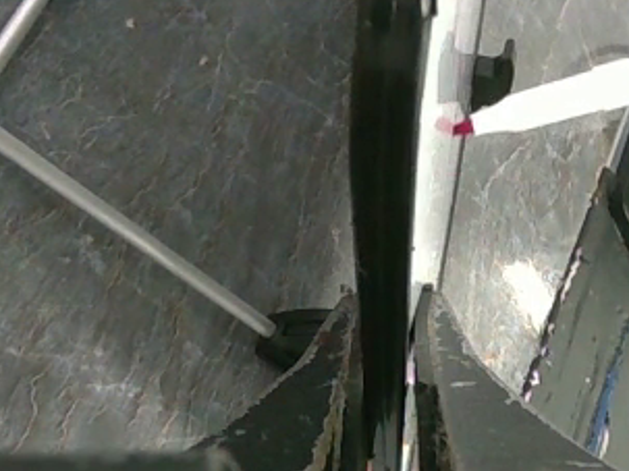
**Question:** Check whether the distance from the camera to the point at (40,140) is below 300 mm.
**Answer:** yes

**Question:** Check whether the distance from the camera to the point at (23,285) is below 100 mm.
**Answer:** no

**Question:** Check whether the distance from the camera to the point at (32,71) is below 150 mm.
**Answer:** no

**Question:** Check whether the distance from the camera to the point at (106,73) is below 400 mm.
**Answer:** yes

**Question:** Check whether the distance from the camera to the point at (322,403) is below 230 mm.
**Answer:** yes

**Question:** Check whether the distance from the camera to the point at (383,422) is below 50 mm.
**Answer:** no

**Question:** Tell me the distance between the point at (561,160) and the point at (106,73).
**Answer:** ~282 mm

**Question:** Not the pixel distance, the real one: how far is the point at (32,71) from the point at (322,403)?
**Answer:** ~140 mm

